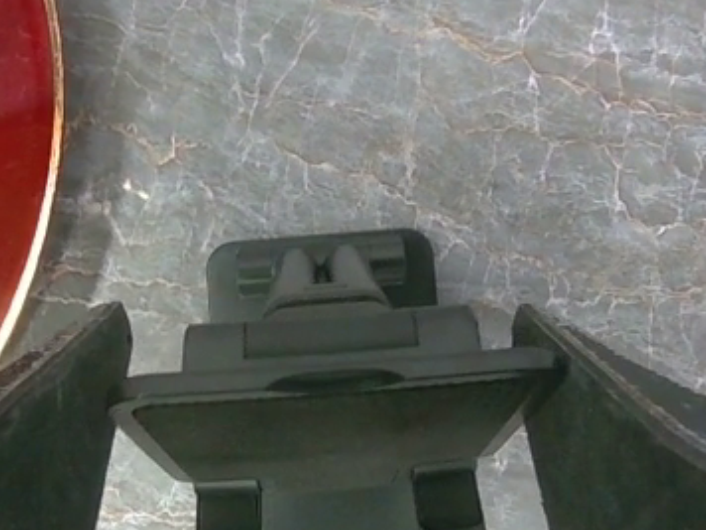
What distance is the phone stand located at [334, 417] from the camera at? The phone stand located at [334, 417] sits about 126 millimetres away.
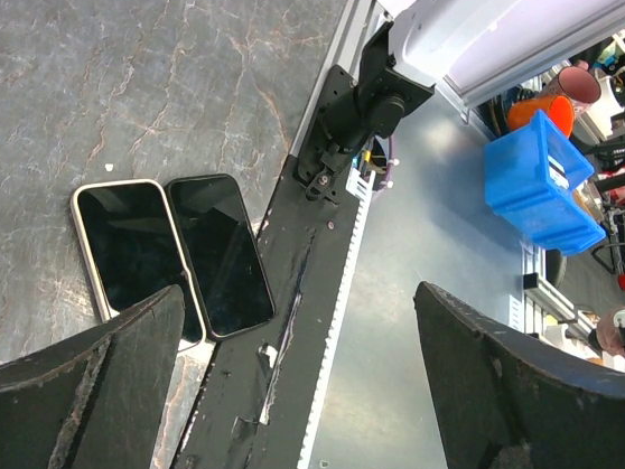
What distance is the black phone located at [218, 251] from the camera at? The black phone located at [218, 251] sits about 398 millimetres away.
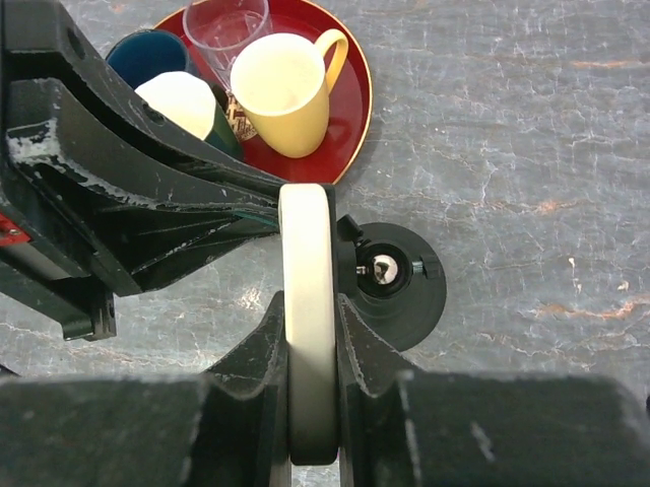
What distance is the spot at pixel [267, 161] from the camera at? The spot at pixel [267, 161] sits about 428 millimetres away.
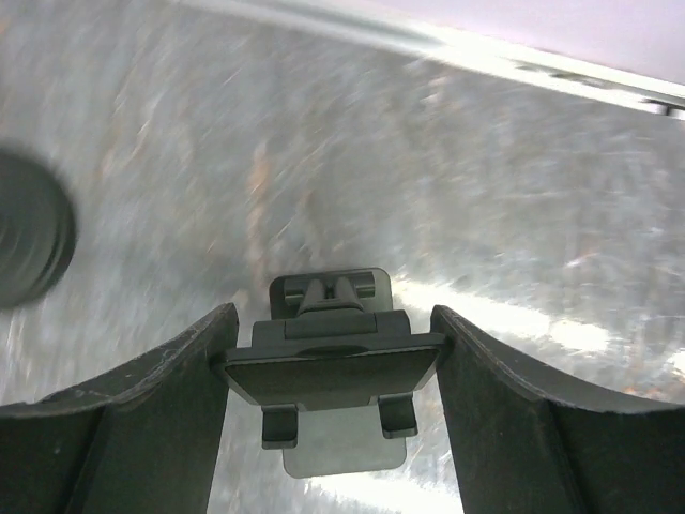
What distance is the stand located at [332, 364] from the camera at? The stand located at [332, 364] sits about 119 millimetres away.
